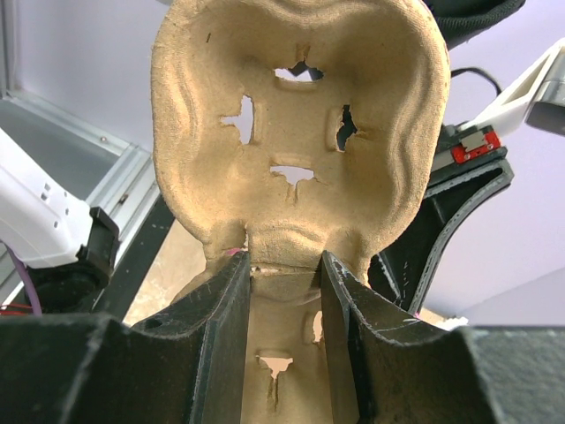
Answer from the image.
- camera to pixel (480, 386) distance pls
[1] 1.3 inches
[2] 2.2 inches
- 1
- camera to pixel (422, 26) distance pls
[1] 1.9 inches
[2] 4.5 inches
[3] 2.9 inches
- 2
- camera to pixel (256, 48) distance pls
[1] 3.0 inches
[2] 1.6 inches
[3] 0.9 inches
[4] 5.5 inches
- 4
- camera to pixel (267, 79) distance pls
[1] 6.0 inches
[2] 13.0 inches
[3] 28.3 inches
- 1
